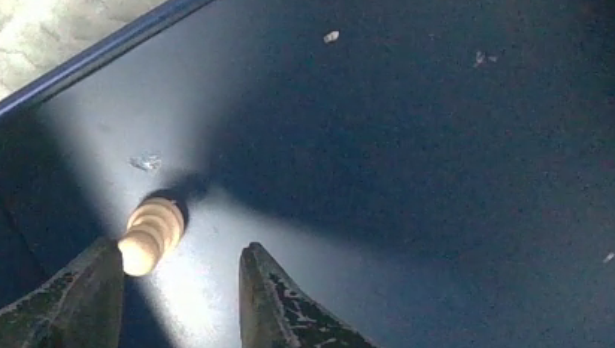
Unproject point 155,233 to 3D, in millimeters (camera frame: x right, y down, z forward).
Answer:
(-40, 16, 165)

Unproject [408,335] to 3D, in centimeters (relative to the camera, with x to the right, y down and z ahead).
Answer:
(2.8, 4.6, 18.9)

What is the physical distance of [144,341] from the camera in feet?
0.633

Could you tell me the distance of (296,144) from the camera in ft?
0.579

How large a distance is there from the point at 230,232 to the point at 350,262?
3.4cm

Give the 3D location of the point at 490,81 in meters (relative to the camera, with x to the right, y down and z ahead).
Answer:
(0.045, -0.023, 0.172)

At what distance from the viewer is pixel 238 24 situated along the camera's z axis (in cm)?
16.8

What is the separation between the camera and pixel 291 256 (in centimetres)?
18.5

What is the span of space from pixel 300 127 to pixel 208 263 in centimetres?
4.8

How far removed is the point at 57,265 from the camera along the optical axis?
187mm

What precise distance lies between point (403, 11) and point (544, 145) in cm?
5.0

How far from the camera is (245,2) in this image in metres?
0.167

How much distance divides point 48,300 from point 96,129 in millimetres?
86

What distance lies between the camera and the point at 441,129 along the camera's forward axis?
17.5cm

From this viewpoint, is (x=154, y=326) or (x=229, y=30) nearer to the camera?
(x=229, y=30)

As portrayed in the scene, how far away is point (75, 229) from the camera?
7.25 inches

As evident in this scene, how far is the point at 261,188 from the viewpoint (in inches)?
7.08

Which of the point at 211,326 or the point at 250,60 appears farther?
the point at 211,326

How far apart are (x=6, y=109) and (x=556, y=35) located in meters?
0.130
